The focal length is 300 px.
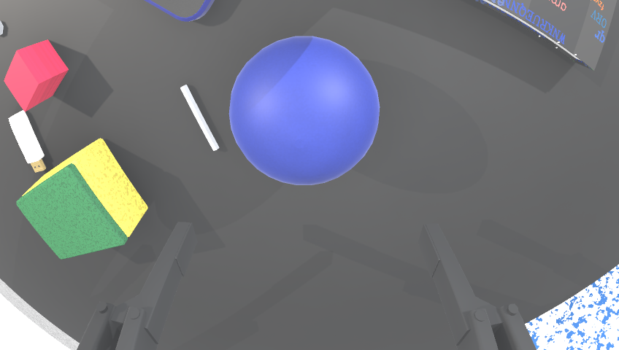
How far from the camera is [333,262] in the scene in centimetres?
20.1

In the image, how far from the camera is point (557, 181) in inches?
6.27

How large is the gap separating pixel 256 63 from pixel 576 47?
0.150m

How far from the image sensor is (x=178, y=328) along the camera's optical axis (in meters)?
0.272

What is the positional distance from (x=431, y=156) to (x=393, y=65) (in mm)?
54

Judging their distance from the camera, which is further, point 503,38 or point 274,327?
point 274,327

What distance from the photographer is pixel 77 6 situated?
11.1 centimetres

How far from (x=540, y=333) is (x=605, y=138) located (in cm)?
25.6

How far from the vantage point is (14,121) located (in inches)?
5.47

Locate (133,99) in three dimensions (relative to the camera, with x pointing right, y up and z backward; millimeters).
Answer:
(-94, 41, -141)

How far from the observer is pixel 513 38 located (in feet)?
0.381

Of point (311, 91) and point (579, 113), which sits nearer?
point (311, 91)

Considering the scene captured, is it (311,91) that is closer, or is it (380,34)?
(311,91)

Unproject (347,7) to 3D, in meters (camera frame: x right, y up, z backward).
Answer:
(0.017, 0.072, -0.117)

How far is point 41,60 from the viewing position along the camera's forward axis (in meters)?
0.113

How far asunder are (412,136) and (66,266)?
13.26 inches

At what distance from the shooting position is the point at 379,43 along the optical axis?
125 millimetres
